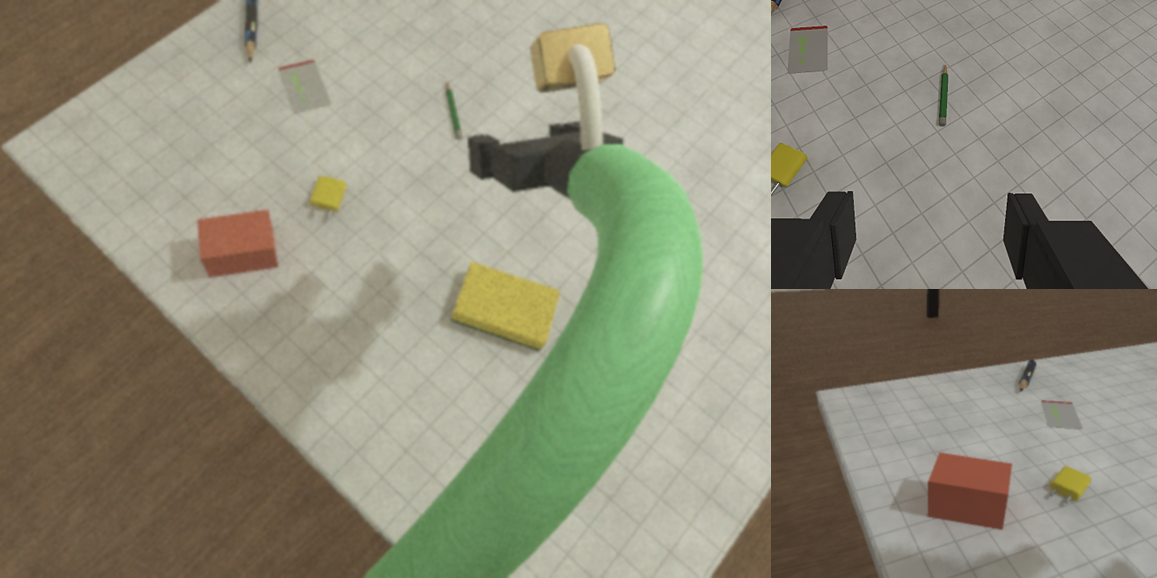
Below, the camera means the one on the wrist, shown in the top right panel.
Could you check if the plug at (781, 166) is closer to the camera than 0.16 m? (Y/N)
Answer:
N.
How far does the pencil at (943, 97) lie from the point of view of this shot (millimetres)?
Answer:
I'd say 435 mm.
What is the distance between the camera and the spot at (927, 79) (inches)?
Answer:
Approximately 18.0 in.
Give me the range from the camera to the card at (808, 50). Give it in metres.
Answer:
It's 0.456 m away.
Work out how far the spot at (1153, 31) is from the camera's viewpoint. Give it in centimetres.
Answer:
It's about 54.9 cm away.
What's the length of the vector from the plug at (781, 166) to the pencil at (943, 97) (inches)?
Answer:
About 8.5 in.
